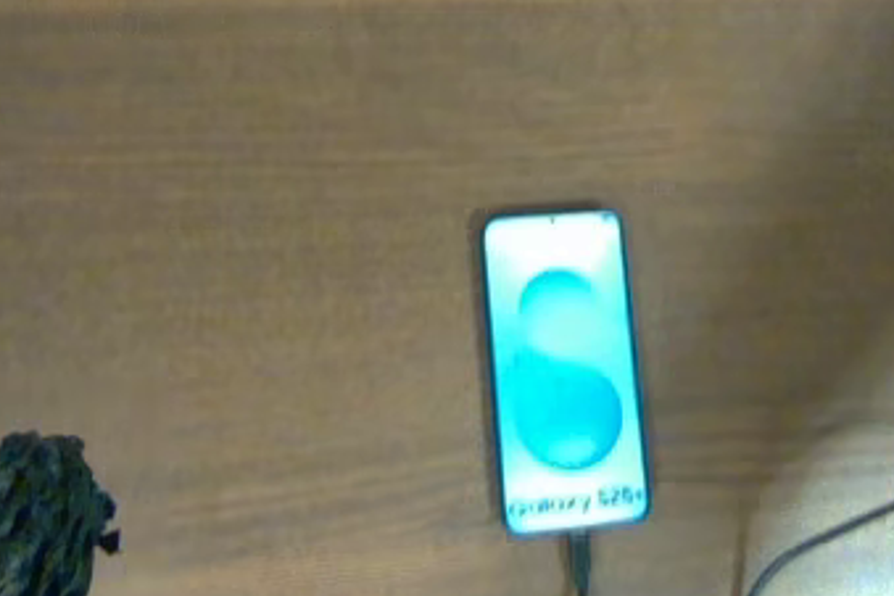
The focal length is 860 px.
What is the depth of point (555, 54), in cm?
47.8
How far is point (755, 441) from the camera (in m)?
0.46
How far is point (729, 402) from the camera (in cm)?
45.8
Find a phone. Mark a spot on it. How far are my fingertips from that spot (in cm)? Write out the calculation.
Where the fingertips would meet: pixel (499, 481), depth ≈ 9.5 cm
Phone: pixel (555, 270), depth ≈ 44.7 cm
Forward = object depth - fingertip depth = 44.7 - 9.5 = 35.2 cm
Right of the fingertips ≈ 2.5 cm
Down from the fingertips ≈ 1.4 cm
Distance = √(forward² + right² + down²) = √(35.2² + 2.5² + 1.4²) = 35.3 cm
